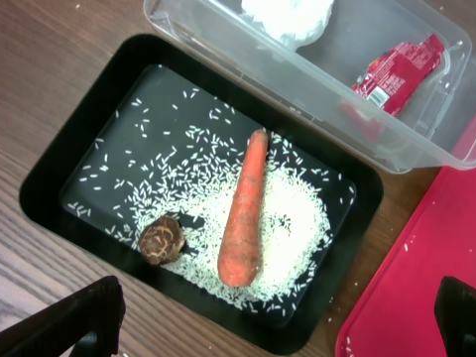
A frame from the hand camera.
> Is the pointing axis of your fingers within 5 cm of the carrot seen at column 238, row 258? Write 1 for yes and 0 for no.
0
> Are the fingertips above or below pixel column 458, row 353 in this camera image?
Above
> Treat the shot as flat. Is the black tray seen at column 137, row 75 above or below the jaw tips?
Above
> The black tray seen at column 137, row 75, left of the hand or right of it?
Left
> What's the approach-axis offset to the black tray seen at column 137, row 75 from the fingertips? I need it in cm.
Around 25.1 cm
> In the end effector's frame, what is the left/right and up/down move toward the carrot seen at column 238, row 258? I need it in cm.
Left by 3.7 cm and down by 10.9 cm
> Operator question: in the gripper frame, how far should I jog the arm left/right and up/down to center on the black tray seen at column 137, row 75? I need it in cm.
Left by 14.0 cm and up by 2.6 cm
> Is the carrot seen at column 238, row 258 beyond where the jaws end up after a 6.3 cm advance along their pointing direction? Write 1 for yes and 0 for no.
1
